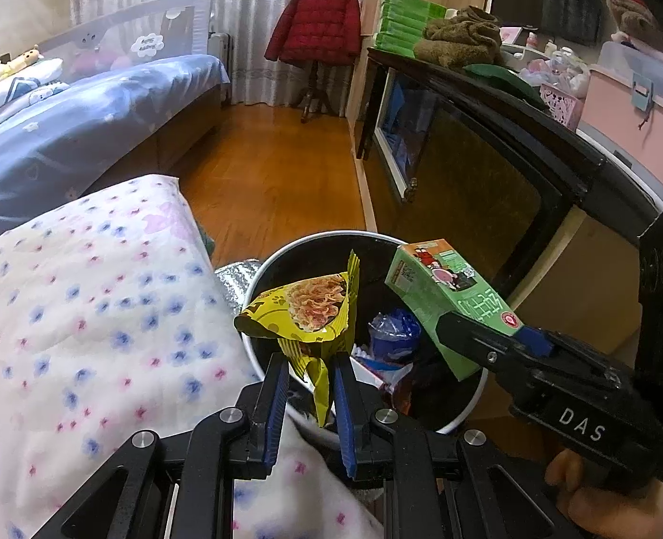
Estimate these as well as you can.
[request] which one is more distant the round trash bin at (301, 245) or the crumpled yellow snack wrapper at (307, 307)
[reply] the round trash bin
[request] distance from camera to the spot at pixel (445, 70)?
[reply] about 41.6 centimeters
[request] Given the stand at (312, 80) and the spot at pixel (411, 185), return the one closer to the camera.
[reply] the spot at pixel (411, 185)
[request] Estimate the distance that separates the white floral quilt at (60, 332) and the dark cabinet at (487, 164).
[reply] about 46.9 centimeters
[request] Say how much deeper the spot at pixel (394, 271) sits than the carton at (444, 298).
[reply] about 2.7 centimeters
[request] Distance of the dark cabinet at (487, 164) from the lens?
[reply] about 32.7 centimeters
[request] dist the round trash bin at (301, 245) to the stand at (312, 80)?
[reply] about 215.7 centimeters
